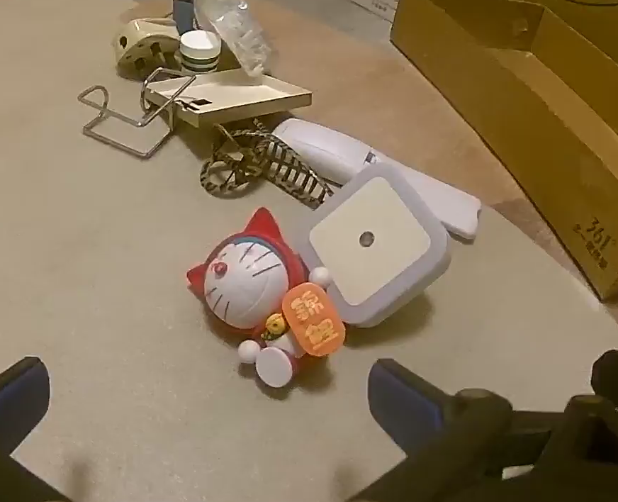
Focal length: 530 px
From the camera, how far is pixel 270,149, in centimeters? Return JSON.
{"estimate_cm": 31.8}
Distance of pixel 176,491 from the lens, in centimeters? Return JSON.
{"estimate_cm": 18.7}
Next: depth of pixel 350,142 minus depth of pixel 423,279. (Unit: centimeters) Return JSON.
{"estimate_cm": 10.2}
closer one? pixel 553,215 / pixel 418,471
Return JSON.
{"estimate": "pixel 418,471"}
Estimate the distance that separates pixel 594,74 and pixel 423,279. (Unit: centimeters) Return JSON.
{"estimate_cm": 42.1}
Please tell me the depth of pixel 594,74 as seen from the camera. (Unit: centimeters) Return JSON.
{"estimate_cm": 49.2}
